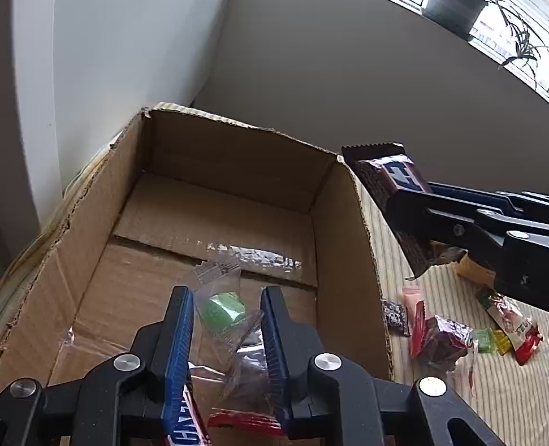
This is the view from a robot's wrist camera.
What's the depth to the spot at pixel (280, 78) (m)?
0.747 metres
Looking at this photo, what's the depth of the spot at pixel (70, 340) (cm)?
16.2 centimetres
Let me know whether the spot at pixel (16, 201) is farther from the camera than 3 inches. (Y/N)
Y
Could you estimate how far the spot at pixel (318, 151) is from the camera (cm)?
27.1 centimetres
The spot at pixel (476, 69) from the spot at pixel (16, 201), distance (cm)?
90.0 centimetres
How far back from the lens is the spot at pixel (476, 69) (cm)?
68.0 centimetres
